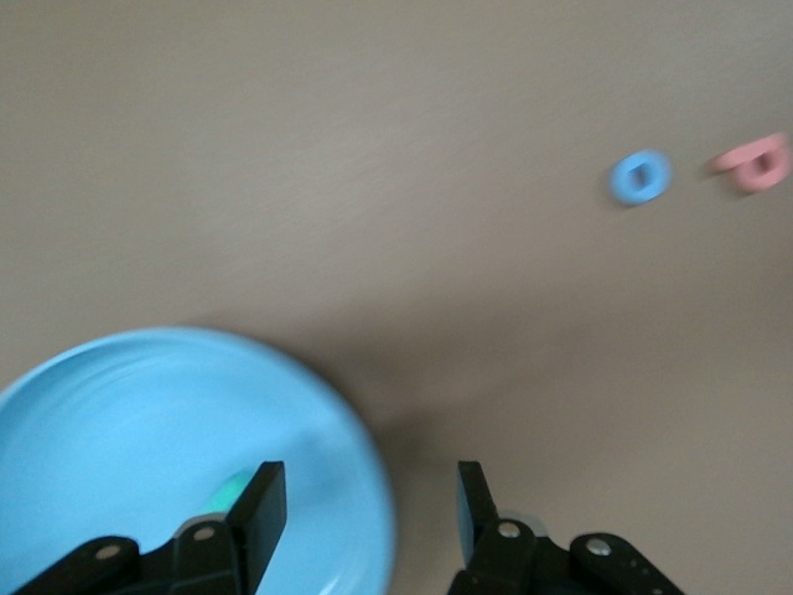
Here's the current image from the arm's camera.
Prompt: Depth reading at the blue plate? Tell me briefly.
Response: Looks like 23.0 cm.

